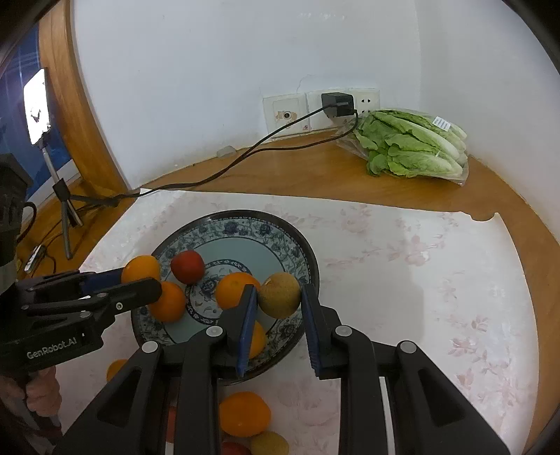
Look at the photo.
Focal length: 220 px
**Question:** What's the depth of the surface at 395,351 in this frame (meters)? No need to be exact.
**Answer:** 0.07m

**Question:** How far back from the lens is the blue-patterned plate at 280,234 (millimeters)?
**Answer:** 206mm

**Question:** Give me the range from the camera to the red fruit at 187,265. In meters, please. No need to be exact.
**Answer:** 0.17m

